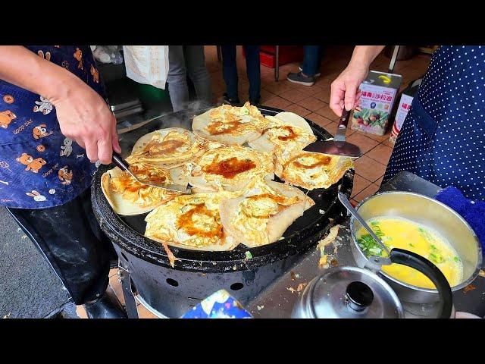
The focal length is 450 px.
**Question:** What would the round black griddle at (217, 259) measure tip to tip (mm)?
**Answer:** Around 564 mm, longest side.

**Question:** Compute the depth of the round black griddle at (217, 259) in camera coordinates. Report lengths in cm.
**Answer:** Roughly 96 cm from the viewpoint.

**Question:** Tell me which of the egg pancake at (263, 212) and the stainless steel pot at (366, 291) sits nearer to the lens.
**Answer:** The stainless steel pot is closer to the camera.

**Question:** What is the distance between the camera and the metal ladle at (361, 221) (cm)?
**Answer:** Around 88 cm.

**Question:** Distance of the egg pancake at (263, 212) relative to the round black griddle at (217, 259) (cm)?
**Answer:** About 17 cm.

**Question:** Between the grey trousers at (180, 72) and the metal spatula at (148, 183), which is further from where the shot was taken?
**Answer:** It would be the grey trousers.

